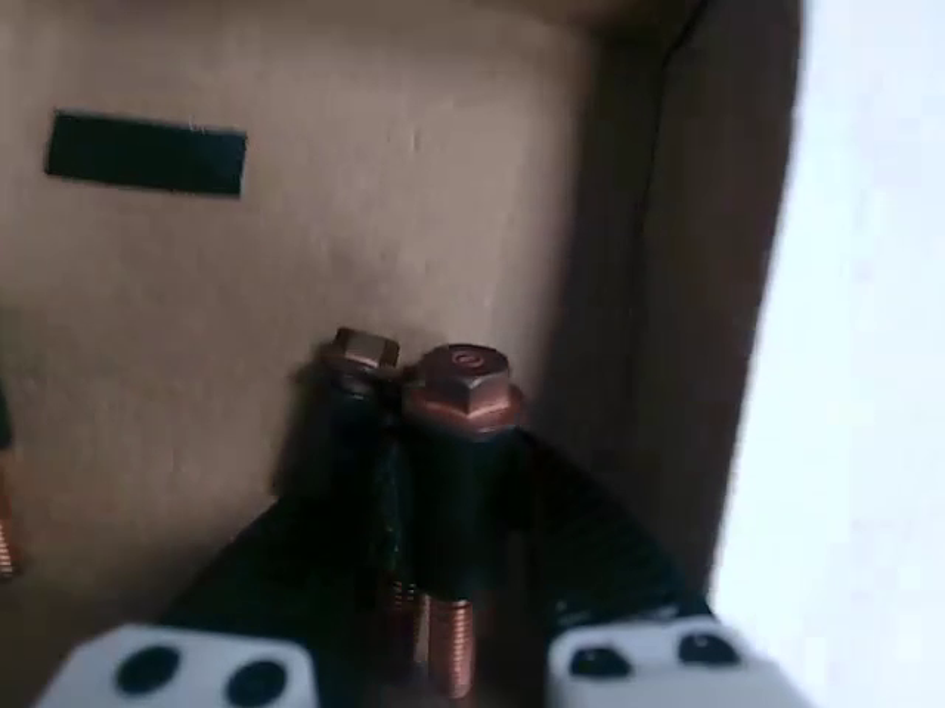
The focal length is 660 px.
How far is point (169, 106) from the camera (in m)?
0.173
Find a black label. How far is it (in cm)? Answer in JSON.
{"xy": [145, 152], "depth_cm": 17.2}
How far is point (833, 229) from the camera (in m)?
0.181
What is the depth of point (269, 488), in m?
0.165
